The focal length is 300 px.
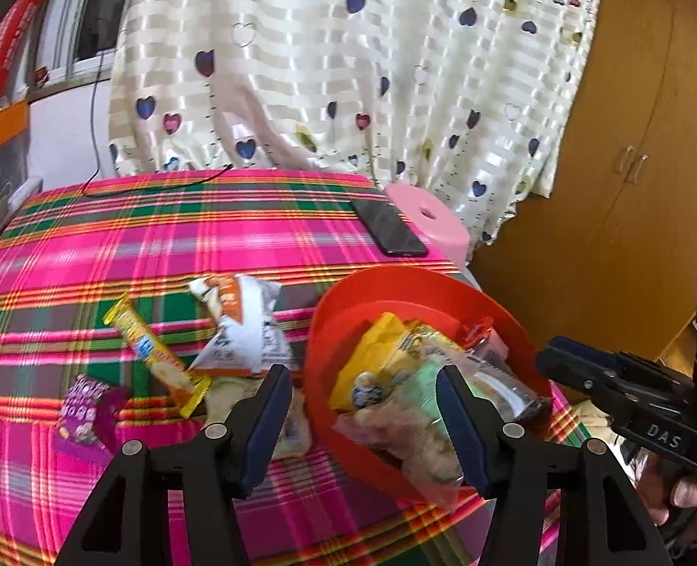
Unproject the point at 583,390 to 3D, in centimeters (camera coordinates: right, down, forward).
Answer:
(13.2, 5.9, 12.4)

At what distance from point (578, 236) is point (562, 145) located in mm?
304

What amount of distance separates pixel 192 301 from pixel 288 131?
44.2 centimetres

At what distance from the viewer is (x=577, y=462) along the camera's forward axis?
5.3 cm

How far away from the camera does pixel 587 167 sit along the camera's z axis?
66.1cm

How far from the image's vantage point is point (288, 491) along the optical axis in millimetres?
163

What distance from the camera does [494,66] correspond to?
606 millimetres

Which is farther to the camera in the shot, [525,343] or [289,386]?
[525,343]

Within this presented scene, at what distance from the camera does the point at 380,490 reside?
6.56 inches

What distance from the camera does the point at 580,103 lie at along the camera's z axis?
0.615m

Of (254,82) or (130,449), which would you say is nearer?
(130,449)

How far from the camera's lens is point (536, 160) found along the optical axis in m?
0.769

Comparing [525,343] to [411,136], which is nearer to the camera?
[525,343]

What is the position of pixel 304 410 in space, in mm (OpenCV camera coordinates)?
(-33, 91, 202)

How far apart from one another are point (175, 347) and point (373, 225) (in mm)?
329

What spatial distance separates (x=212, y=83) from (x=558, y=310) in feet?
3.744

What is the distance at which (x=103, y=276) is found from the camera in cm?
25.5

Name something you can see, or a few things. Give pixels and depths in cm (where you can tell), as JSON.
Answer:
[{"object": "black phone", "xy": [393, 230], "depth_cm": 45.8}, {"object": "red bowl", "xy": [413, 289], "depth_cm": 31.9}, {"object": "white-and-orange bag", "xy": [241, 328], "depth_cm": 20.7}, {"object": "wooden cabinet", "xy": [634, 161]}, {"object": "yellow pack", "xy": [373, 348], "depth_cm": 21.2}, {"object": "purple packet", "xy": [88, 412]}]
